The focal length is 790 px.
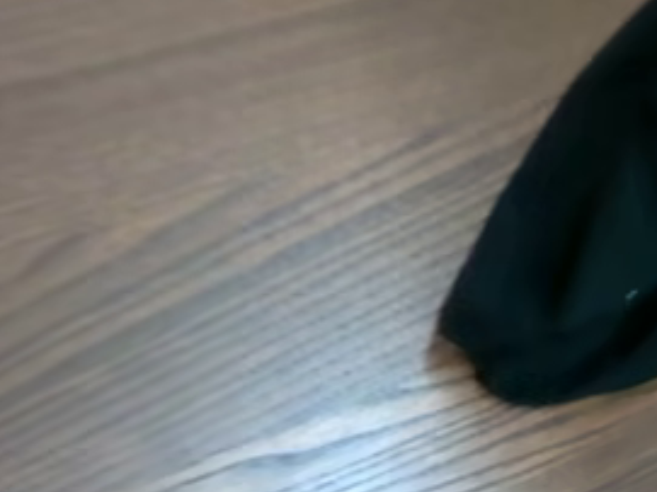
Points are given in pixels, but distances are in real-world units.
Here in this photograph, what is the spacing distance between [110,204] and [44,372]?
82 millimetres

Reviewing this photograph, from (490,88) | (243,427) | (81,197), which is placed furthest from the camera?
(490,88)

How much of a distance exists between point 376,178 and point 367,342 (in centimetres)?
8.7

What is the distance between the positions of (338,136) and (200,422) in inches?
6.18

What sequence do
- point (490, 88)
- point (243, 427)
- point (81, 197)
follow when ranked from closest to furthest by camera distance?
point (243, 427) → point (81, 197) → point (490, 88)

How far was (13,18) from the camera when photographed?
41.9 centimetres

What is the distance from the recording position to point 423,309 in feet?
1.174

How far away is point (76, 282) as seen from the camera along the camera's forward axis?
0.353m

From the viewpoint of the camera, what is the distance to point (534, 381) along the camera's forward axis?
1.102ft

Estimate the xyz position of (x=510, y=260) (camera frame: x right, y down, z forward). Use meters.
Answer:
(0.083, 0.007, 0.354)

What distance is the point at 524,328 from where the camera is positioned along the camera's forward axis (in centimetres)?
33.7

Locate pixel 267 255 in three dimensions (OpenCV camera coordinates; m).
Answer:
(-0.027, 0.005, 0.365)

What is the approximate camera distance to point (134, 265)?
359 millimetres

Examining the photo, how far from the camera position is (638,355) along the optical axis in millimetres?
341

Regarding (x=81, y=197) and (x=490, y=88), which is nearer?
(x=81, y=197)

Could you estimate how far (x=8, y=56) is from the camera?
1.336 ft

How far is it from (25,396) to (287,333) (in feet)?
0.356

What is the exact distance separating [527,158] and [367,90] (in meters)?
0.091

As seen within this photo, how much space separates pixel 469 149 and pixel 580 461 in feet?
0.539

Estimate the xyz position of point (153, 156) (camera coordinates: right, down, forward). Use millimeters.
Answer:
(-82, -43, 387)

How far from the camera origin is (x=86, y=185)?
1.234ft

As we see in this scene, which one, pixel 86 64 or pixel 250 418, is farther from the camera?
pixel 86 64

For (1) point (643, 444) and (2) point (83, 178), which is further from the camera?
(2) point (83, 178)
